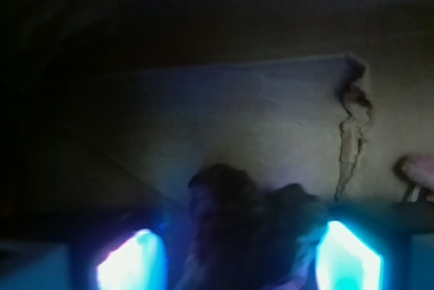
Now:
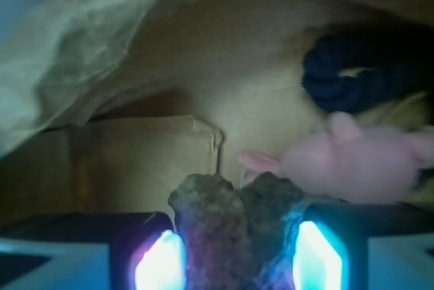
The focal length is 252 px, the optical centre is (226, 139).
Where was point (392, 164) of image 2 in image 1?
out of view
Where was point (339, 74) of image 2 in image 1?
out of view
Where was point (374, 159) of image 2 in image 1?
out of view
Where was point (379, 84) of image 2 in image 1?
out of view
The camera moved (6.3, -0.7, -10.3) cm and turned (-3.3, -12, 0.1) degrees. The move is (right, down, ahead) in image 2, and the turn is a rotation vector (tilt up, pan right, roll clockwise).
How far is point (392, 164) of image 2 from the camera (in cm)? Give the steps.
Same point in image 1: out of view, so can't triangulate
Depth by eye ≈ 10.7 cm
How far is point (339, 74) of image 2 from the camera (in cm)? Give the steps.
Same point in image 1: out of view, so can't triangulate
Depth by eye ≈ 11.9 cm
